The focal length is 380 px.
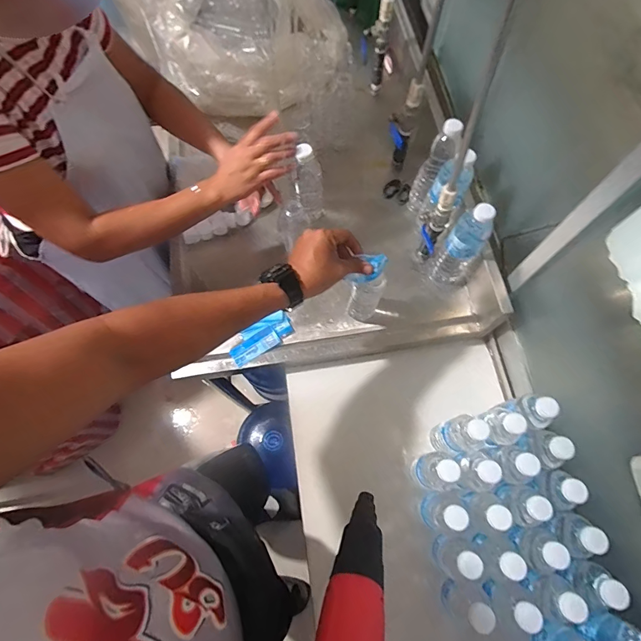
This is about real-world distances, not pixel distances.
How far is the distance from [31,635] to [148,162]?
0.804 meters

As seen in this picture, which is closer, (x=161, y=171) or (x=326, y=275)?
(x=326, y=275)

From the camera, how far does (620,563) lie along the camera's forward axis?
0.651 meters

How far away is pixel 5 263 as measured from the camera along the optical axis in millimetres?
939

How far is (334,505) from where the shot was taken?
70.6 centimetres

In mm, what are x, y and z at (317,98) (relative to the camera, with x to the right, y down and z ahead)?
(-7, -485, 842)

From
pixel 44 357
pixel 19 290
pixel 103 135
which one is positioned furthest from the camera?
pixel 19 290

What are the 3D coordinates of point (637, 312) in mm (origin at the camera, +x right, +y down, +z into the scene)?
(384, -10, 466)

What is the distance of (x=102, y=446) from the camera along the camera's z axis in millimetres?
1580

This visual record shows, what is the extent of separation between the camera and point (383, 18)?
85.2 cm

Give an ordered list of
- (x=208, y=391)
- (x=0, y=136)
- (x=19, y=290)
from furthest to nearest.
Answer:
(x=208, y=391) → (x=19, y=290) → (x=0, y=136)

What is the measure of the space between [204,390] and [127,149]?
1.099 meters

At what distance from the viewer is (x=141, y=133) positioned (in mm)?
766

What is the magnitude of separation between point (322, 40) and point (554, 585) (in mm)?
1253

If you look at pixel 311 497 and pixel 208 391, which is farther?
pixel 208 391

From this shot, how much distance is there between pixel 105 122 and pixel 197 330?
0.476 metres

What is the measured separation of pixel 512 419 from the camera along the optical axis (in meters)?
0.582

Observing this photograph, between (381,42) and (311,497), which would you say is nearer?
(311,497)

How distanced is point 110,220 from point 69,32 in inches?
12.21

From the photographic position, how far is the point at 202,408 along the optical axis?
1618 millimetres

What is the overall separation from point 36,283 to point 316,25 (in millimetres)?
1018

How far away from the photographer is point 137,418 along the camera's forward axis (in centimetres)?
162.6

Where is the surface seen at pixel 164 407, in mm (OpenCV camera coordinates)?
(-661, 371, 1636)
